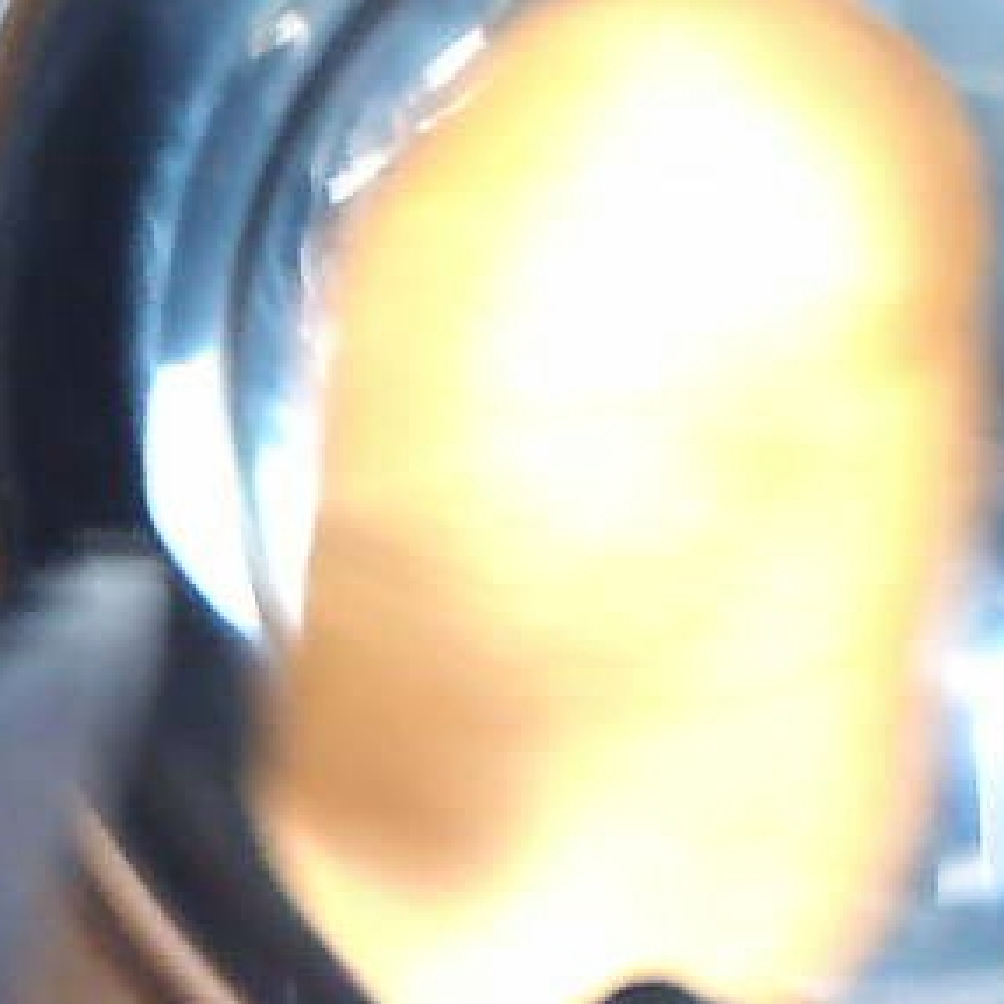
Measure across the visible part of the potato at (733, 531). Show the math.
Real size ~ 5.0 cm
Edge pixels: (317, 470), (964, 566)
Size in pixels = sqrt((964 - 317)**2 + (566 - 470)**2) = 654 px
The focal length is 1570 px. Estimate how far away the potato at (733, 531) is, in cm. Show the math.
Depth = focal length * real size / size in pixels = 1570 * 5.0 / 654 = 12.0 cm
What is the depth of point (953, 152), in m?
0.12
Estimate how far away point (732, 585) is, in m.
0.11
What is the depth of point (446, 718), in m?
0.12
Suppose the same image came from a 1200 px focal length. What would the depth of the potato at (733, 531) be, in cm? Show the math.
Depth = focal length * real size / size in pixels = 1200 * 5.0 / 654 = 9.2 cm
